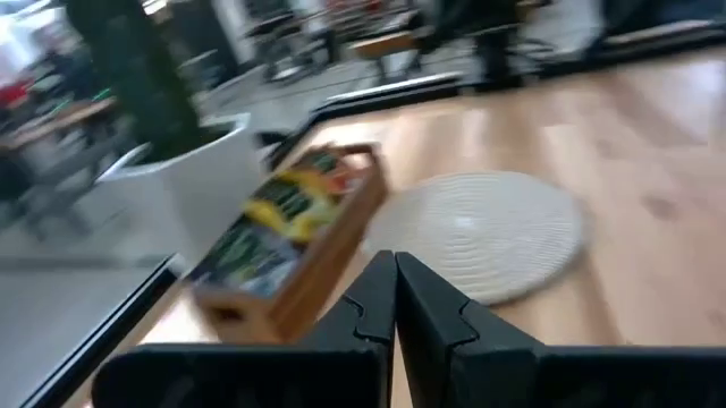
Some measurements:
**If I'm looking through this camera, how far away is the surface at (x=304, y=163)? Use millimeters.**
385 mm

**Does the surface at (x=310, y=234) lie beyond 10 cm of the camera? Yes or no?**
Yes

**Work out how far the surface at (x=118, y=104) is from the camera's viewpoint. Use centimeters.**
33.0 cm

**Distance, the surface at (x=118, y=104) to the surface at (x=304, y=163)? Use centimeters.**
17.6 cm

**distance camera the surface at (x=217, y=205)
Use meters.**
0.334 m

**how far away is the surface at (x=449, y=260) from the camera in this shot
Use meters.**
0.295 m

